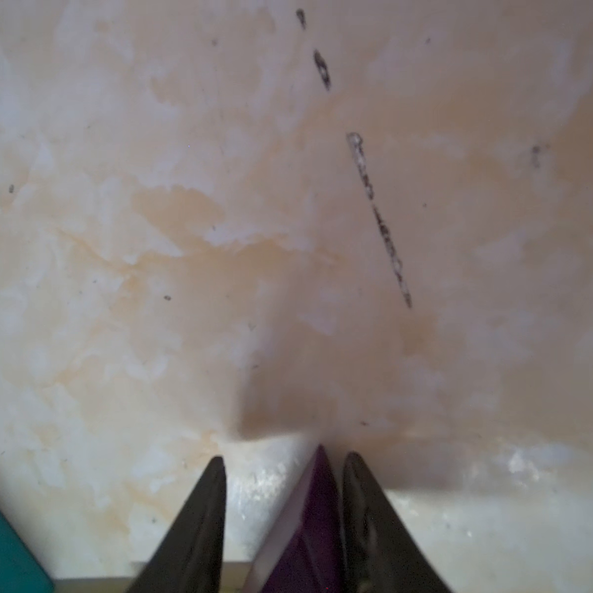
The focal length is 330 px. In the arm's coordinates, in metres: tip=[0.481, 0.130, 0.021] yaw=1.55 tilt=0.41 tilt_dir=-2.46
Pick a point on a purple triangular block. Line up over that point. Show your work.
Purple triangular block: pixel (312, 523)
Going straight down, the gripper lands at: (284, 461)
Offset right in the image ≈ 0.012 m
Offset up in the image ≈ 0.001 m
Image right, in the arm's axes = (cos(yaw), sin(yaw)) = (cos(1.55), sin(1.55)) = (0.021, 1.000)
Image up, in the arm's axes = (-sin(yaw), cos(yaw)) = (-1.000, 0.021)
Move = offset right × image right + offset up × image up = 0.012 × (0.021, 1.000) + 0.001 × (-1.000, 0.021) = (-0.001, 0.012) m
Goal = tip + move = (0.481, 0.130) + (-0.001, 0.012) = (0.480, 0.142) m
Length of the move = √((-0.001)² + 0.012²) = 0.012 m
Lined up to begin with (within 0.02 m)? 0.012 < 0.02, so yes
